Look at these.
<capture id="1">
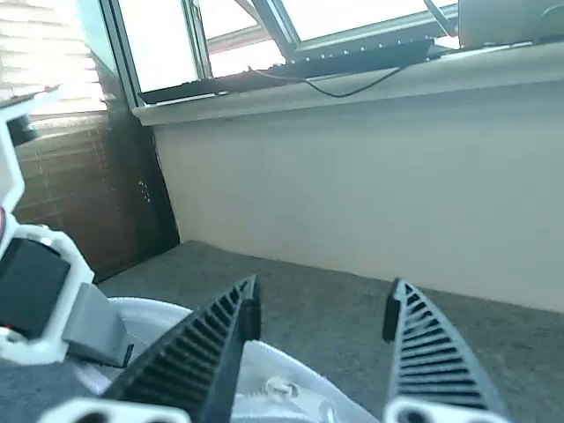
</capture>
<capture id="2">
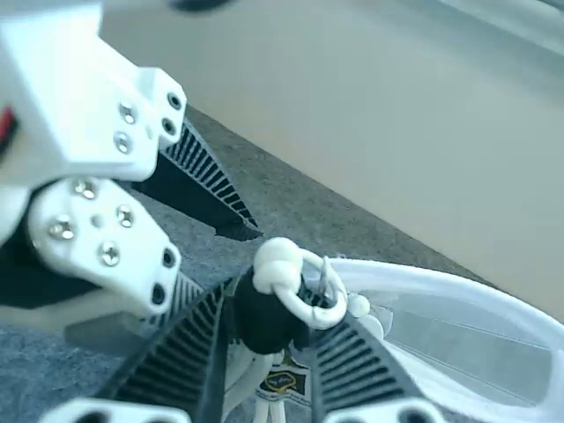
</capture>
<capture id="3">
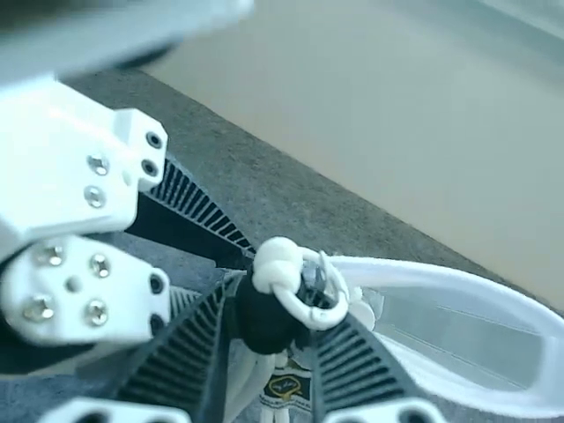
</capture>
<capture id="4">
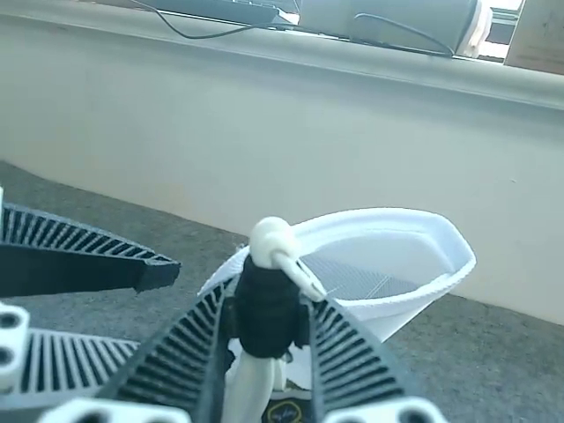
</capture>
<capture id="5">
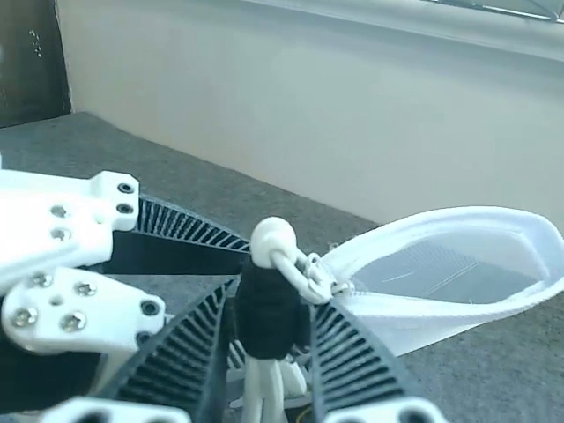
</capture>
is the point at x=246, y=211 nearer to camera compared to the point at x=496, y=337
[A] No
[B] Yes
A

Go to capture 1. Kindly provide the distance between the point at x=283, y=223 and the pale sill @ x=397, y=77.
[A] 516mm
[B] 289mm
B

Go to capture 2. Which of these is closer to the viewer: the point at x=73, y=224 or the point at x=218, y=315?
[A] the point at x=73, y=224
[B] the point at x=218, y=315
A

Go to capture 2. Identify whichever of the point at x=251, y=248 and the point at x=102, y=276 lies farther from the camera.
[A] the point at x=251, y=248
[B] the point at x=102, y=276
A

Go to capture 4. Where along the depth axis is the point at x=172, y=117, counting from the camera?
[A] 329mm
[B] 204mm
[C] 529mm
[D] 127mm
C

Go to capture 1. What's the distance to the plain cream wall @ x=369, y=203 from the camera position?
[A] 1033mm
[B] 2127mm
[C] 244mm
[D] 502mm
D

